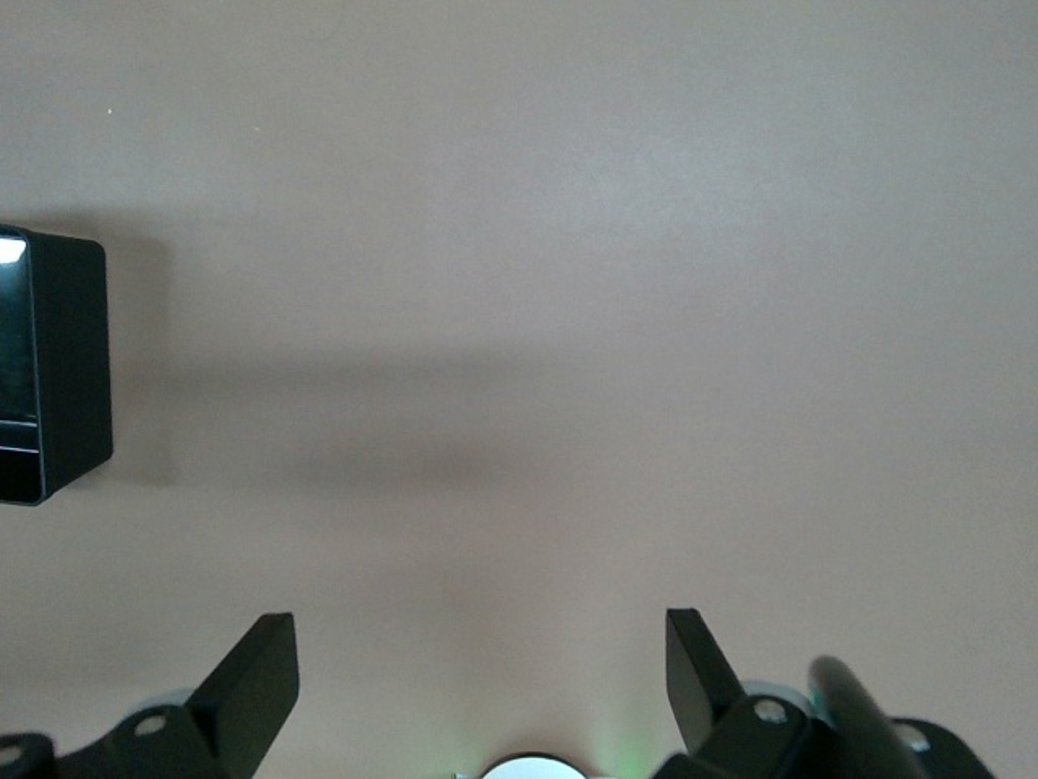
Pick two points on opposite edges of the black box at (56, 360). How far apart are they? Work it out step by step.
Physical size: about 22.7 cm
Edges: (56, 236), (56, 490)
Size in the image = 490 - 236 = 254 px
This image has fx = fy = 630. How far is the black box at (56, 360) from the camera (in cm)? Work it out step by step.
Depth = focal length * physical size / size in the image = 630 * 22.7 / 254 = 56.3 cm
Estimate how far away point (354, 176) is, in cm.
58.2
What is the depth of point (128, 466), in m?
0.66
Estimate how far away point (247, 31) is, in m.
0.56
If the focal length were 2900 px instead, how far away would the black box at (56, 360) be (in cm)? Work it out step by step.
Depth = focal length * physical size / size in the image = 2900 * 22.7 / 254 = 259.2 cm
